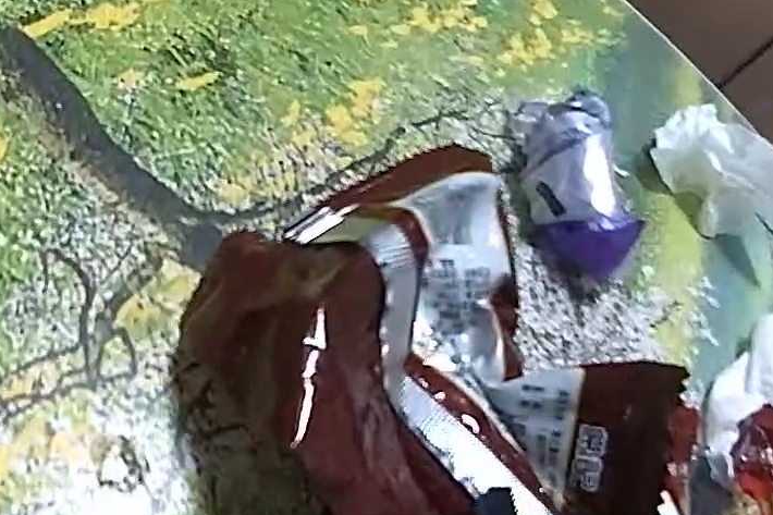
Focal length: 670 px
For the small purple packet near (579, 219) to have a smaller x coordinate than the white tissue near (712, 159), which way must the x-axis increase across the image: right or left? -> right
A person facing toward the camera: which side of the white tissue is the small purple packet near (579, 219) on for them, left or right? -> right
